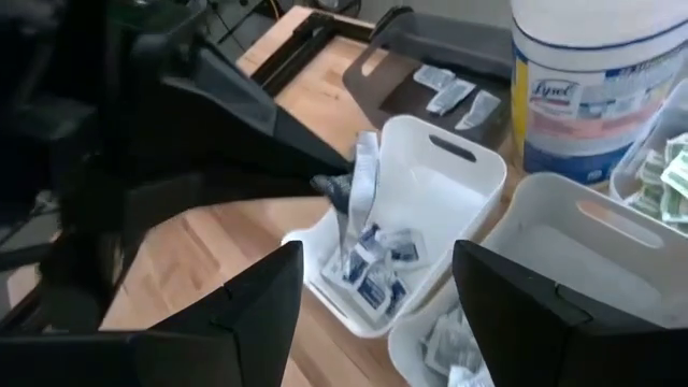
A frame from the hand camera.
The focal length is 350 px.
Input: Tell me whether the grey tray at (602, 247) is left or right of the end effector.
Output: right
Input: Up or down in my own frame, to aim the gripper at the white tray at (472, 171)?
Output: down
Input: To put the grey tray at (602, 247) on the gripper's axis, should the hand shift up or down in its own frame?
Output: down
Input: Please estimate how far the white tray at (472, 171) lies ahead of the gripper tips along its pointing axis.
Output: around 24.0 cm
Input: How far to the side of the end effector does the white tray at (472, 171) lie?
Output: 11.2 cm to the right
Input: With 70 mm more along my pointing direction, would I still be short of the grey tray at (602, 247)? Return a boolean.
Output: true
